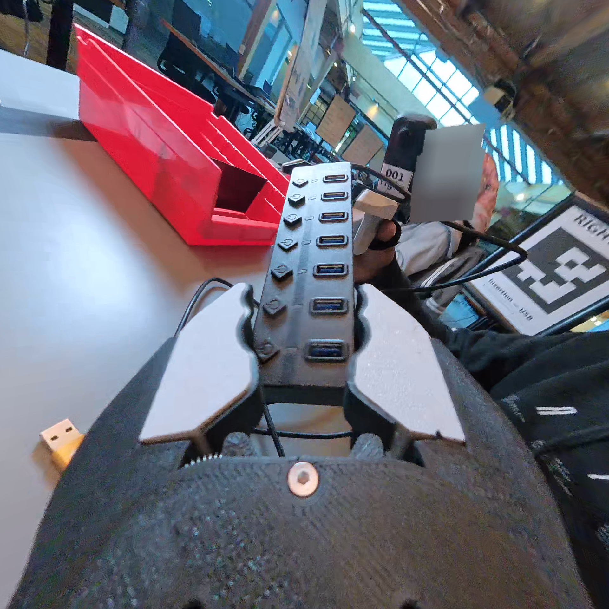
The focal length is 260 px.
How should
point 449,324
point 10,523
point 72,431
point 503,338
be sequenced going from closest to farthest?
point 10,523
point 72,431
point 503,338
point 449,324

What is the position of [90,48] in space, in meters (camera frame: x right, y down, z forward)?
(-0.251, -0.301, 0.300)

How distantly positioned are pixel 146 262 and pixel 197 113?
37.5cm

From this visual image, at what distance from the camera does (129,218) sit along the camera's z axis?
0.284 m

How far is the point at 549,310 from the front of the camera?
60.2 centimetres

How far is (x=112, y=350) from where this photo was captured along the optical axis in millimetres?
179

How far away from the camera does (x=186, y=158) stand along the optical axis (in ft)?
0.895

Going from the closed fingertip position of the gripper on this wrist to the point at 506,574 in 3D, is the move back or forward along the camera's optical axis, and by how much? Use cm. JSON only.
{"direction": "back", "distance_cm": 10.5}

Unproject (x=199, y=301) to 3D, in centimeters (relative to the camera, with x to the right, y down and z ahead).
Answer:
(-10.9, -0.3, 26.4)

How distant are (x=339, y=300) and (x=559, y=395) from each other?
352mm

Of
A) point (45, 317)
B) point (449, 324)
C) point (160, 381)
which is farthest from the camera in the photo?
point (449, 324)

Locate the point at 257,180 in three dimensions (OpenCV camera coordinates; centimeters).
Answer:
(-8.0, -21.2, 43.8)

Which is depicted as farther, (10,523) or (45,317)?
(45,317)

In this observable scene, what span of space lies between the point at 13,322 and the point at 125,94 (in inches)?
11.36

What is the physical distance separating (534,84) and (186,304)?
5.851 metres

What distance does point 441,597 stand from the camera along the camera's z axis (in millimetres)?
37

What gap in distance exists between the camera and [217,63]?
2.868 metres

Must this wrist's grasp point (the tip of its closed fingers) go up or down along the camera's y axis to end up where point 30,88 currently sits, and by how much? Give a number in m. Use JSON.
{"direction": "up", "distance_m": 0.279}

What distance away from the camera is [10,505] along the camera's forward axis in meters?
0.110

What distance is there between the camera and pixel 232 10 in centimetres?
404.0

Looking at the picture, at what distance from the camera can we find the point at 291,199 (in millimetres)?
171

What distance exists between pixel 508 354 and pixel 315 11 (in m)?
1.244

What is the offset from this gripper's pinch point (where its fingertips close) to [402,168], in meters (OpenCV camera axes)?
(0.112, -0.146, 0.148)

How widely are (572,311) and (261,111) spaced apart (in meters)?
4.298

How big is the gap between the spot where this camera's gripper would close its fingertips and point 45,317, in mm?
172

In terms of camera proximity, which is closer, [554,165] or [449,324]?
[449,324]

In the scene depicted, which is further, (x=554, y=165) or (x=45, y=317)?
(x=554, y=165)
